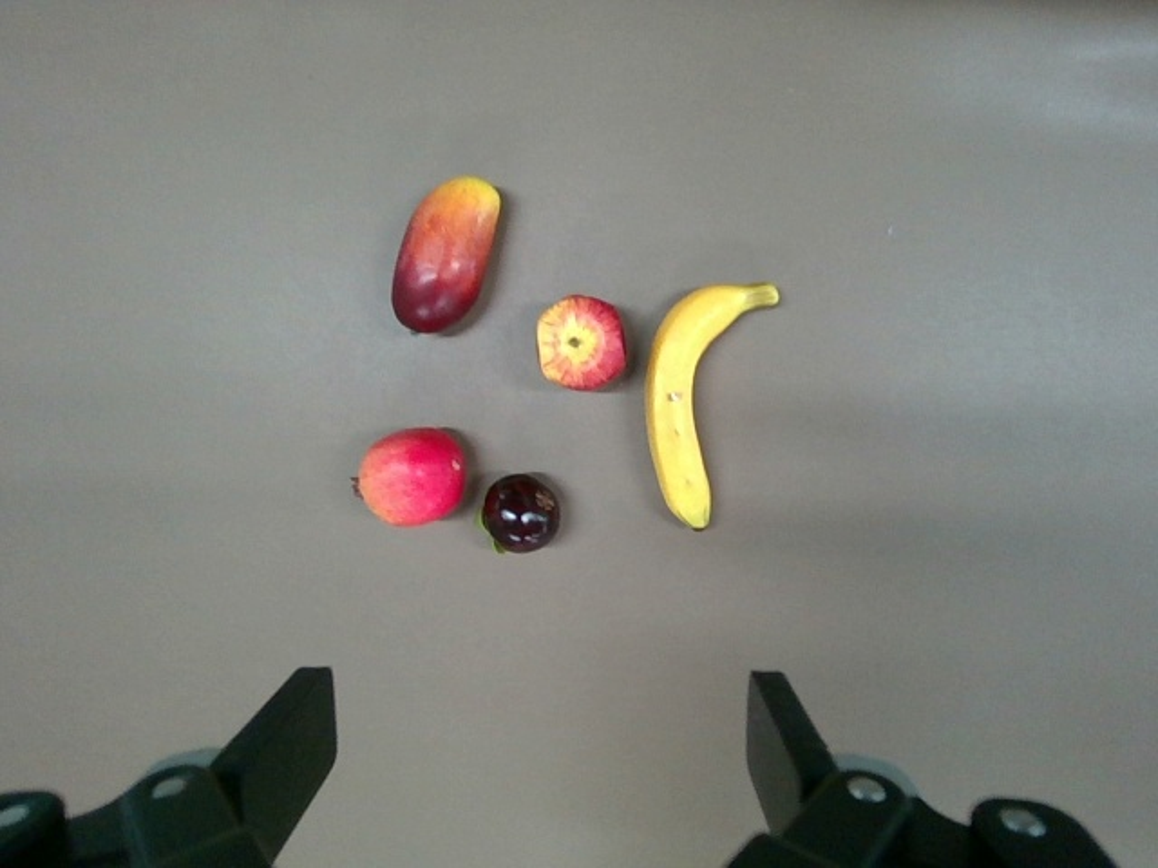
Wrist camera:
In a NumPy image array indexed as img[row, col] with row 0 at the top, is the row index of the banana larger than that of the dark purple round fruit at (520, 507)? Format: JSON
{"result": "no"}
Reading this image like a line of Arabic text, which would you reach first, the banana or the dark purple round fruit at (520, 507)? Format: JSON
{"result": "the banana"}
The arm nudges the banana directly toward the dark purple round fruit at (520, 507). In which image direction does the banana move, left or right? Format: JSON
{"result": "left"}
